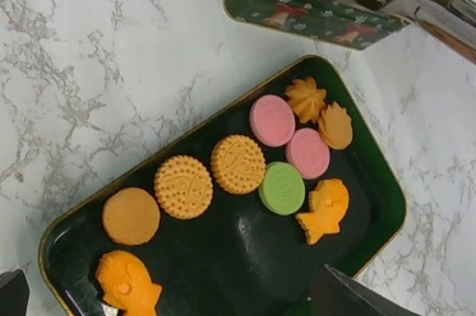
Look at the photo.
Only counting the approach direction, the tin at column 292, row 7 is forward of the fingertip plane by 31 centimetres.
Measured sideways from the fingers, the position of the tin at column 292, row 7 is 10 centimetres right.
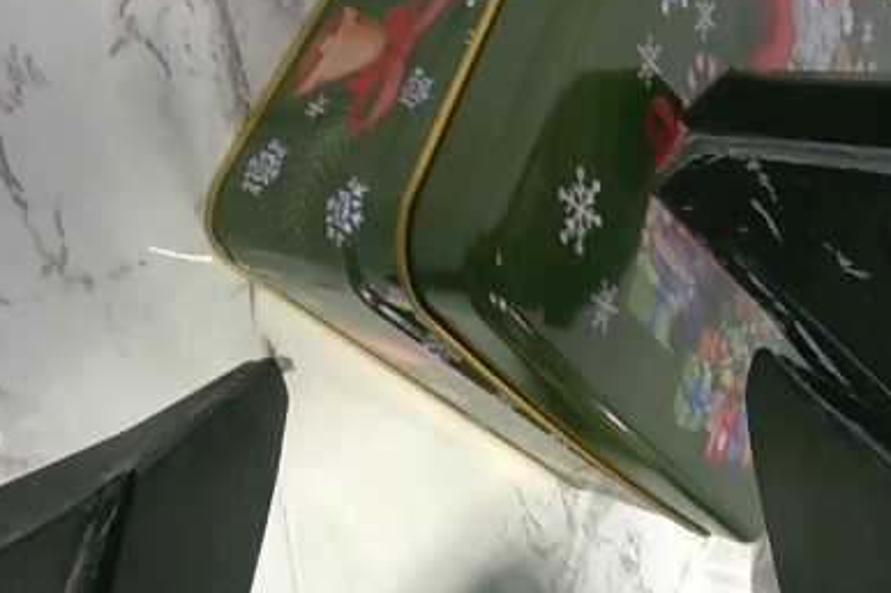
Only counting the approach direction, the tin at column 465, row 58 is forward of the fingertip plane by 4 centimetres.
